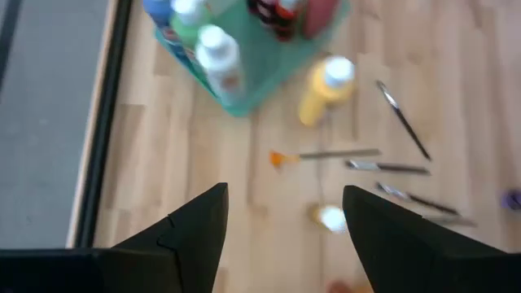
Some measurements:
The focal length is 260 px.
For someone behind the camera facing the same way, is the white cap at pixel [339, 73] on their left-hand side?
No

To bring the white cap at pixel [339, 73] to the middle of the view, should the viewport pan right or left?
Right

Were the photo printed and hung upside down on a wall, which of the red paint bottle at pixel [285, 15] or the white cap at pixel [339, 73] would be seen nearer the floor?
The red paint bottle

